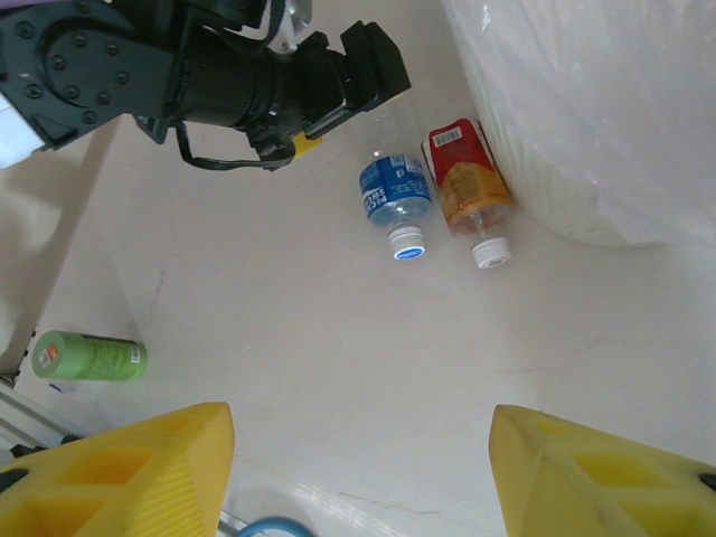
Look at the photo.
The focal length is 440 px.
Real dimensions only: which is smaller, the green bottle @ (63, 355) or the cap @ (490, 252)?

The cap.

Looking at the picture, would you say the cap @ (490, 252) is left or right of the green bottle @ (63, 355)?

Right.

To place the green bottle @ (63, 355) at the blue-labelled bottle @ (394, 185), which direction across the image would it travel, left or right?

Right.

quick one: in the image, would the blue-labelled bottle @ (394, 185) go down or up to get to the green bottle @ (63, 355)?

Down.

If someone slid the green bottle @ (63, 355) over to the cap @ (490, 252), would it travel up or down in the frame?

Up.

